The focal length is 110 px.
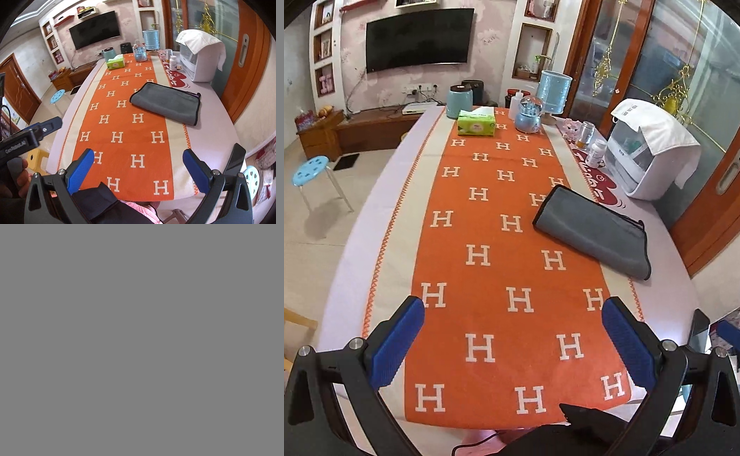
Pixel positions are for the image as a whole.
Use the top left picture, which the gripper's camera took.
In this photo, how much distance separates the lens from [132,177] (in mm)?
288

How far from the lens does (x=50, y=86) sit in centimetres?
262.5

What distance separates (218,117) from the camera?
0.368 meters

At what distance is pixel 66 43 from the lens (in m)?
1.590

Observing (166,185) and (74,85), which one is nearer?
(166,185)

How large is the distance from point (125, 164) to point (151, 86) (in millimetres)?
390

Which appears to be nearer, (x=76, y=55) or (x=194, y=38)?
(x=194, y=38)

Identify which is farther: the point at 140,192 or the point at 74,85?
the point at 74,85

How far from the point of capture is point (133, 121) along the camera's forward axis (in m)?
0.417

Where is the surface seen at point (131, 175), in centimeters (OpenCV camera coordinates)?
(-2.1, 17.6, 29.1)

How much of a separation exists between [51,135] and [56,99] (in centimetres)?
75.8

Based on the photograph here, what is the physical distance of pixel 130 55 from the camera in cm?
91.2

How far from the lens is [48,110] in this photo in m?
1.906

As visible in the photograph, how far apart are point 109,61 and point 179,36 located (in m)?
0.548

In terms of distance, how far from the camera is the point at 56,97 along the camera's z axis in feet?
4.065

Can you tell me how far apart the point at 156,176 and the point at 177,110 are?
263 mm

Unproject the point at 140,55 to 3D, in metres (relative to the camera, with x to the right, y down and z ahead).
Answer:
(0.016, -0.501, 0.724)
